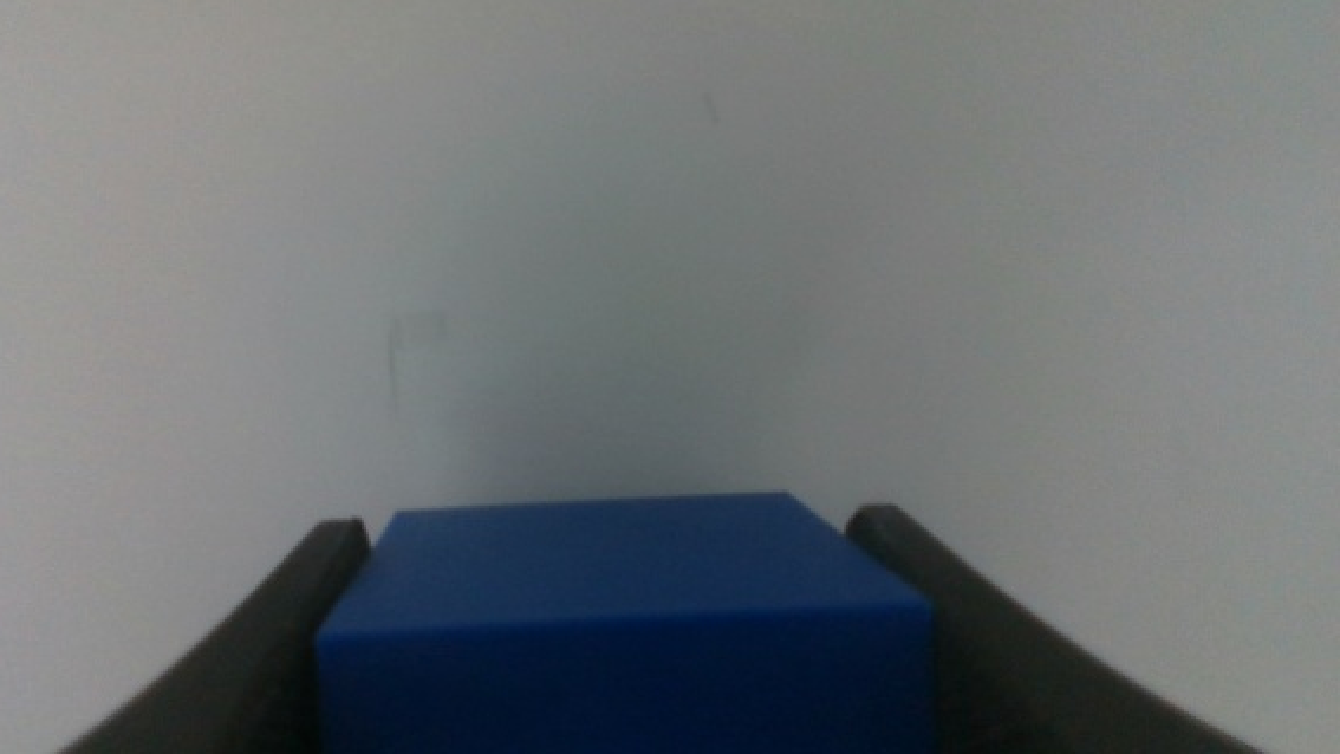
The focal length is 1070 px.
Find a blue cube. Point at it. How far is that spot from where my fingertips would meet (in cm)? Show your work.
Where the fingertips would meet: at (628, 591), depth ≈ 11.9 cm
Blue cube: at (674, 622), depth ≈ 9.2 cm
Forward = object depth − fingertip depth = 9.2 − 11.9 = -2.7 cm
Right of the fingertips ≈ 0.3 cm
Down from the fingertips ≈ -0.4 cm
Distance = √(forward² + right² + down²) = √((-2.7)² + 0.3² + (-0.4)²) = 2.7 cm
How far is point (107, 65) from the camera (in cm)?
14.8
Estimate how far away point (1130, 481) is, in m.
0.164
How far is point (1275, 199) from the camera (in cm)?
16.2
